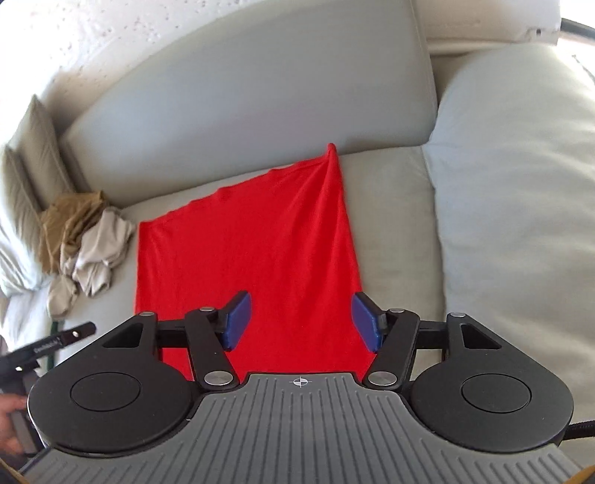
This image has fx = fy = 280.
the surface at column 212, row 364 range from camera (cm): 6.3
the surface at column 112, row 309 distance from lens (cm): 45.8
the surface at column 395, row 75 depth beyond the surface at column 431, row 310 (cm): 6.1
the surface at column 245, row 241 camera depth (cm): 41.6
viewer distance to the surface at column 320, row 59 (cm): 35.8
